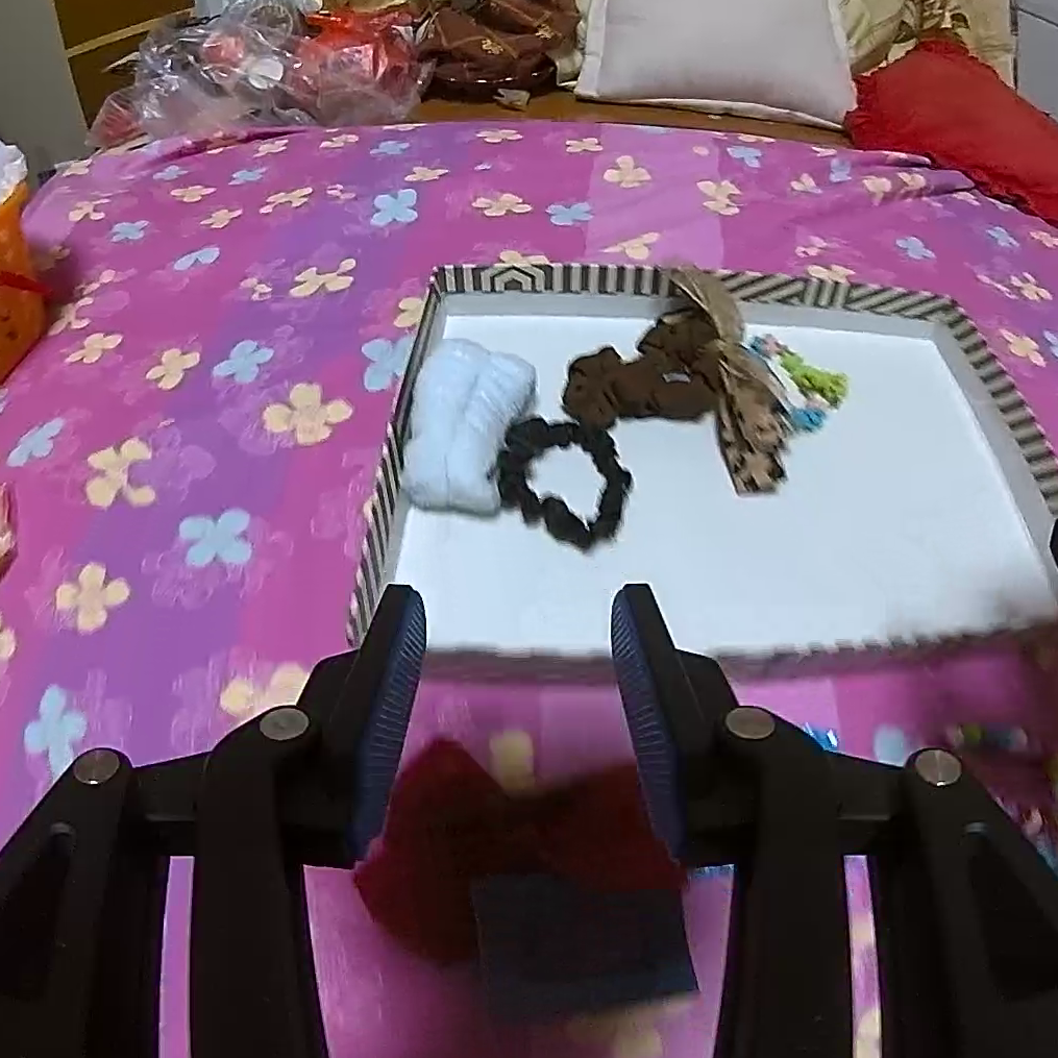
If a fog effect that thickens with distance were added to this image, which of the red bow or the black scrunchie would look more washed out? the black scrunchie
If a cord tied at the lens exactly reached the black scrunchie, would it be too short for the red bow? no
